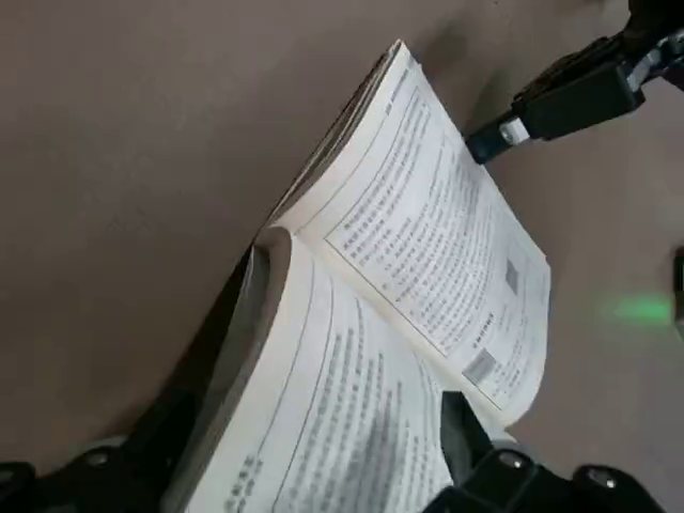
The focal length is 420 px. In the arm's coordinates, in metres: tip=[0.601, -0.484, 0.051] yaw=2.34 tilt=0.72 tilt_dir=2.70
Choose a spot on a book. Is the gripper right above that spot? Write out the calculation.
Book: at (395, 291)
Spot straight below the gripper: (321, 396)
Offset right in the picture ≈ 0.065 m
Offset up in the picture ≈ 0.041 m
Picture right, in the arm's axes = (cos(yaw), sin(yaw)) = (cos(2.34), sin(2.34)) = (-0.696, 0.718)
Picture up, in the arm's axes = (-sin(yaw), cos(yaw)) = (-0.718, -0.696)
Move = offset right · picture right + offset up · picture up = 0.065 · (-0.696, 0.718) + 0.041 · (-0.718, -0.696) = (-0.075, 0.018) m
New position = tip + move = (0.601, -0.484) + (-0.075, 0.018) = (0.526, -0.466) m
Length of the move = √((-0.075)² + 0.018²) = 0.077 m
Lined up (within 0.02 m)? 0.077 ≥ 0.02, so no
